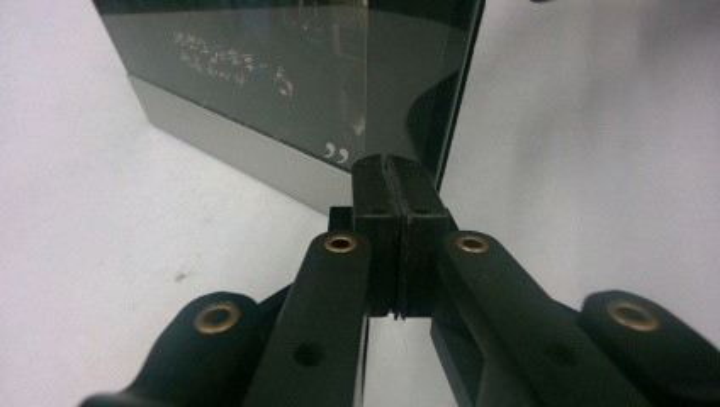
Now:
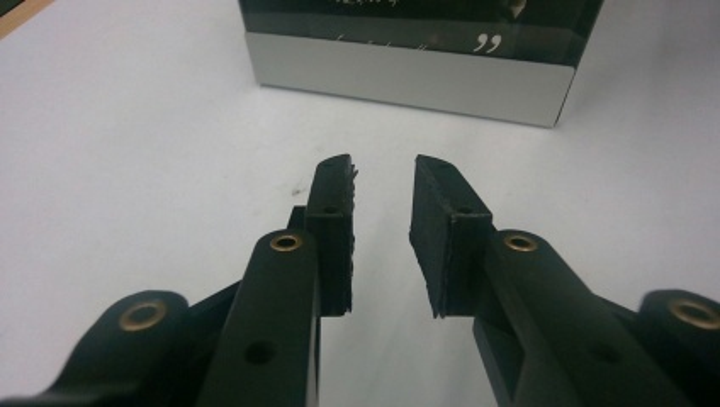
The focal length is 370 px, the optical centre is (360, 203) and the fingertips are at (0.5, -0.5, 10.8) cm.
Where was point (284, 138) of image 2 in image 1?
[169, 208]
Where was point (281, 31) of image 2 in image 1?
[153, 81]
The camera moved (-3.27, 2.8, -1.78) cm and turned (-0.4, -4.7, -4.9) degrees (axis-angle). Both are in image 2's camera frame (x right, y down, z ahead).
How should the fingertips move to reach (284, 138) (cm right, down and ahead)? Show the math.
Match in image 1: (169, 208)
Lens distortion: small
Corrected for the turn = (169, 208) rotated by (0.4, 4.7, 4.9) degrees = (206, 191)
Shift in x = 206 - 284 = -78 px
Pixels from centre = 206 - 360 = -154 px
Depth = (focal length * move right - pixels from centre * move ahead) / shift = (370 * (-3.27) - (-154) * (-1.78)) / (-78) = (-1209.9 - 274.12) / (-78) = -1484.02 / (-78) = 19.0 cm
Right of the camera = (x - centre x) * depth / focal length = (284 - 360) * 19.0 / 370 = -3.9 cm
Down from the camera = (y - centre y) * depth / focal length = (138 - 203) * 19.0 / 370 = -3.3 cm
Offset = (right, down, depth) - fingertips = (-3.9, -3.3, 19.0) - (0.5, -0.5, 10.8) = (-4.4, -2.8, 8.2) cm
Would closing now pinch that exact spot? no
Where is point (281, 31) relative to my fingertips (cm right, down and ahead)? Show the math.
Match in image 1: (153, 81)
Lens distortion: small
Corrected for the turn = (153, 81) rotated by (0.4, 4.7, 4.9) degrees = (201, 68)
Shift in x = 201 - 281 = -80 px
Pixels from centre = 201 - 360 = -159 px
Depth = (focal length * move right - pixels from centre * move ahead) / shift = (370 * (-3.27) - (-159) * (-1.78)) / (-80) = (-1209.9 - 283.02) / (-80) = -1492.92 / (-80) = 18.7 cm
Right of the camera ≈ -4.0 cm
Down from the camera ≈ -8.8 cm
Offset = (right, down, depth) - fingertips = (-4.0, -8.8, 18.7) - (0.5, -0.5, 10.8) = (-4.5, -8.3, 7.9) cm
Would closing now pinch that exact spot? no
